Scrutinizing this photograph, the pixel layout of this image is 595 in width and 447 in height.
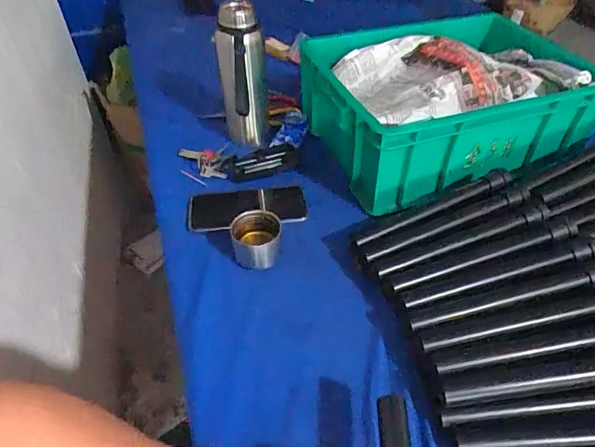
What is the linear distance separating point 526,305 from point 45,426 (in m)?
0.443

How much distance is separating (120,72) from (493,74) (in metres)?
0.881

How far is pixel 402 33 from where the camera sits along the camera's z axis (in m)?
0.714

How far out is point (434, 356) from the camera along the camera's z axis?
414mm

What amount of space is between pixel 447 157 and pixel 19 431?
0.534 m

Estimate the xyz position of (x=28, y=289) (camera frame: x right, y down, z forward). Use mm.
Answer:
(-497, 123, 827)

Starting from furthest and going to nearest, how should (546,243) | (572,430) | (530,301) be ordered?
1. (546,243)
2. (530,301)
3. (572,430)

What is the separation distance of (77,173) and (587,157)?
112.2cm

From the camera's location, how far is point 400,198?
24.02 inches

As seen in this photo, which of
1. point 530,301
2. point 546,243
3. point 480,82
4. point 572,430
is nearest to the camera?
point 572,430

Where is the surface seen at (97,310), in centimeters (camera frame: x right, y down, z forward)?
(-57.9, 25.2, 129.0)

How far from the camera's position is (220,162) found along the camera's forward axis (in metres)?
0.677

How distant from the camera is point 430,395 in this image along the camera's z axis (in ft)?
1.312

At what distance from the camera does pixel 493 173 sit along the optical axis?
1.908 ft

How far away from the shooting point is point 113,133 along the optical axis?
1264mm

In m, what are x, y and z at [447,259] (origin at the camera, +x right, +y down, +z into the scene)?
(0.175, 0.042, 0.493)

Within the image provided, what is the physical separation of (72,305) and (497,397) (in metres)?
0.855

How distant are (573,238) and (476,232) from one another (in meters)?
0.113

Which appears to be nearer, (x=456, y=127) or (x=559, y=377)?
(x=559, y=377)

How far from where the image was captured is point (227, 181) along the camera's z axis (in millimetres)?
656

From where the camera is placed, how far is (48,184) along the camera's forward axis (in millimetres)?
966

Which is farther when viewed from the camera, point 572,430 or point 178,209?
point 178,209

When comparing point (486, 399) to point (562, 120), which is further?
point (562, 120)
